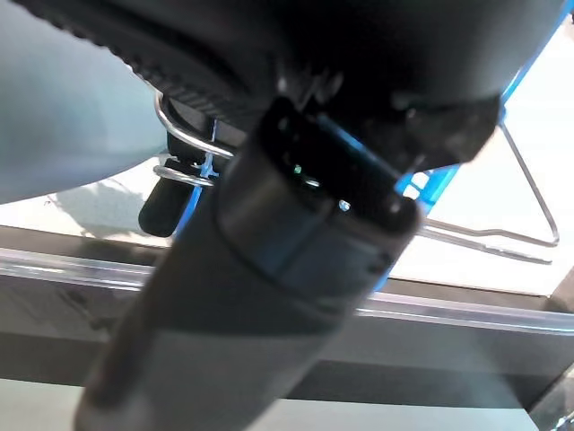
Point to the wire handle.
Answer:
(179,135)

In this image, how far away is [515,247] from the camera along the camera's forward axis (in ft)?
1.860
